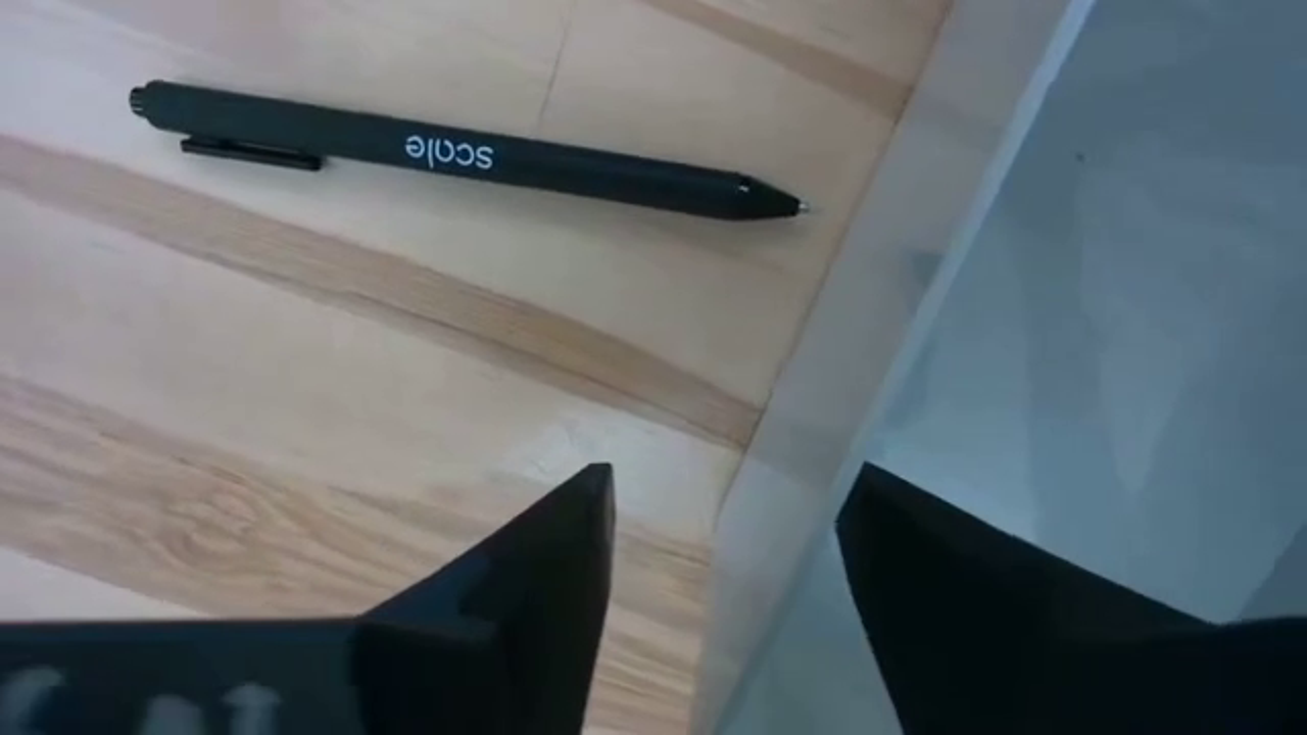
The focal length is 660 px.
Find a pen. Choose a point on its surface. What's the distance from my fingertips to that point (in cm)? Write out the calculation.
Where the fingertips would meet: at (721, 490), depth ≈ 11.0 cm
Pen: at (252, 129), depth ≈ 14.4 cm
Ahead = object depth - fingertip depth = 14.4 - 11.0 = 3.4 cm
Right of the fingertips ≈ -10.0 cm
Down from the fingertips ≈ -7.3 cm
Straight-line distance = √(ahead² + right² + down²) = √(3.4² + (-10.0)² + (-7.3)²) = 12.8 cm
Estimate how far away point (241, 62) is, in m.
0.145
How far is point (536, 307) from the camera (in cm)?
15.4
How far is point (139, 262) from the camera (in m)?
0.155
